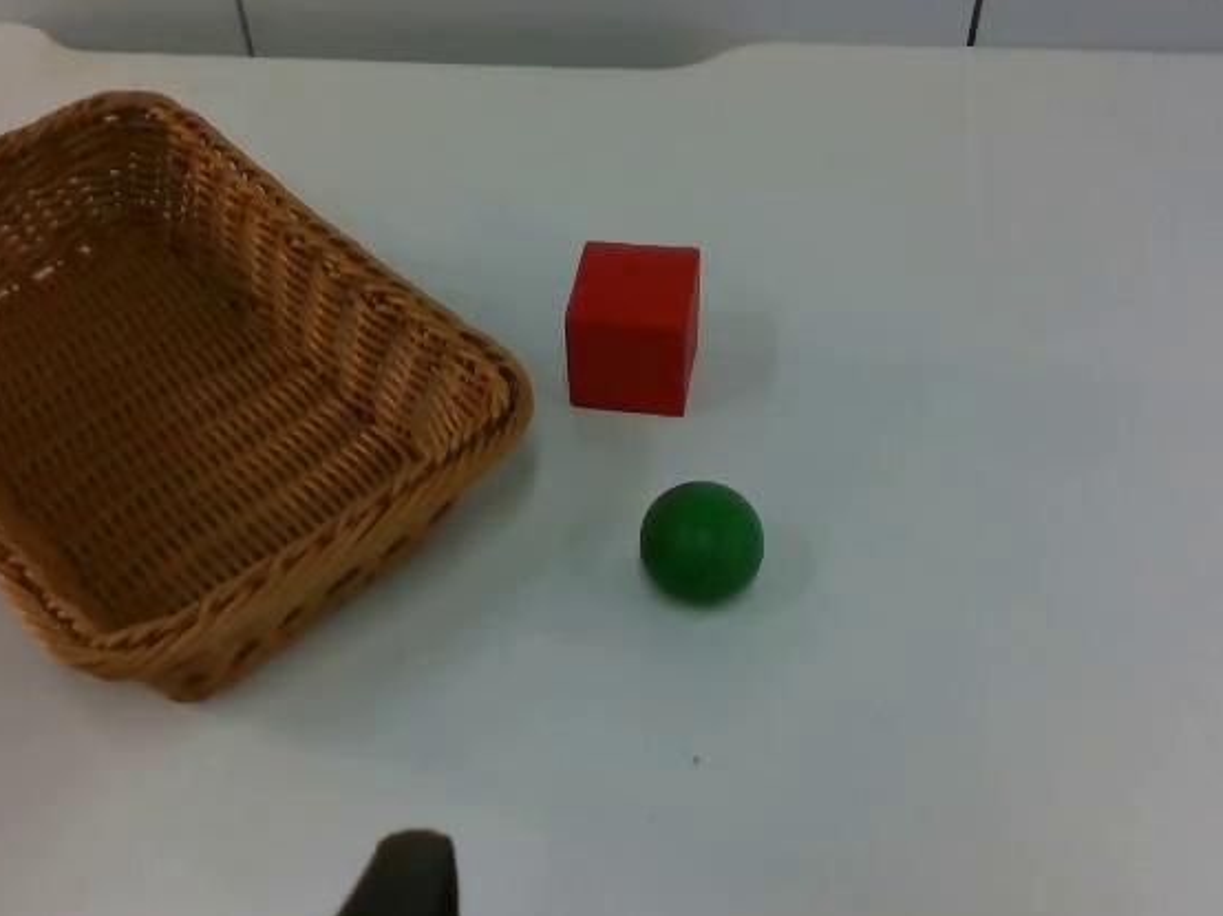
Prompt: Does the green ball surpass 30 millimeters in width? (Y/N)
Response: Y

Prompt: Any idea how wide the red cube is? Roughly is fine. Reply in plain English.
Response: The true width of the red cube is 49 millimeters.

Prompt: So how far is the red cube at (632, 325) from the basket at (484, 427)? Roughly is fine. Reply in plain English.
Response: The distance from the red cube to the basket is 83 millimeters.

